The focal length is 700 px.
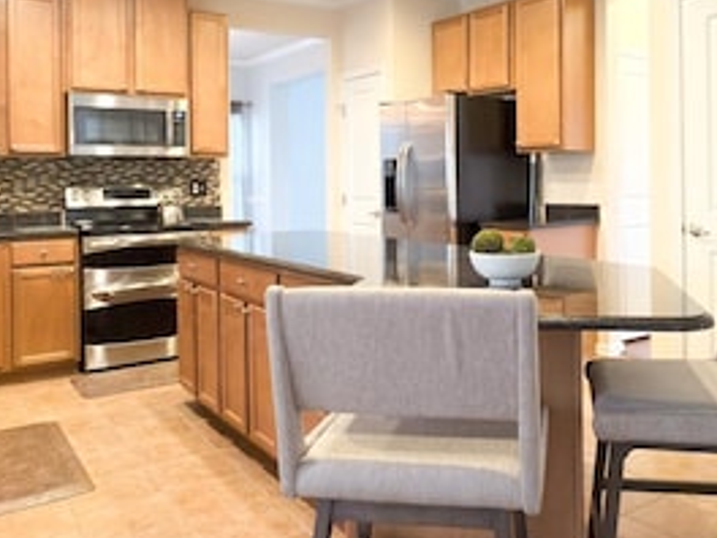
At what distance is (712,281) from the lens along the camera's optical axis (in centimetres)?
301

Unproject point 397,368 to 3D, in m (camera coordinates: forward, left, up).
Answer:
(1.26, -0.08, -0.16)

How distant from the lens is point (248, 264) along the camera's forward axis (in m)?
2.87

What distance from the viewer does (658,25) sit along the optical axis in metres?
3.09

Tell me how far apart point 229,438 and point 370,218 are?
9.07ft

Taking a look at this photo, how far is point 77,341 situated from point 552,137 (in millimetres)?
3196

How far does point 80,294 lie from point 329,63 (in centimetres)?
275

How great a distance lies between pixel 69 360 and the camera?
4.61m

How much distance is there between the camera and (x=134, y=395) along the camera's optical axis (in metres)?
4.17

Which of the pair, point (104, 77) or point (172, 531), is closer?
point (172, 531)

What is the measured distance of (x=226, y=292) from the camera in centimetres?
317

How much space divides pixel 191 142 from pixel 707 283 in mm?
3590

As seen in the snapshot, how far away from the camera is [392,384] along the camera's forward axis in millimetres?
1277

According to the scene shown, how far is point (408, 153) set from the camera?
16.5ft

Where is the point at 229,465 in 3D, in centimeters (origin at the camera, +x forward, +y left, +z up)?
(312, 49, -78)

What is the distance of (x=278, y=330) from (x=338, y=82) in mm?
4926

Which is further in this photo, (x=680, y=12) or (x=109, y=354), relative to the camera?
(x=109, y=354)

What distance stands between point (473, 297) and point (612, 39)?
12.1 feet

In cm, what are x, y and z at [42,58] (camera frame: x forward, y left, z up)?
(457, 193, 136)

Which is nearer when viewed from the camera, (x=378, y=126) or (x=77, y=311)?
(x=77, y=311)

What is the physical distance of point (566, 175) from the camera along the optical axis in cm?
467

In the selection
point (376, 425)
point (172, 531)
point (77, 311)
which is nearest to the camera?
point (376, 425)

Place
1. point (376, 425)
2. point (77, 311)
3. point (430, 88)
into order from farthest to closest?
point (430, 88), point (77, 311), point (376, 425)
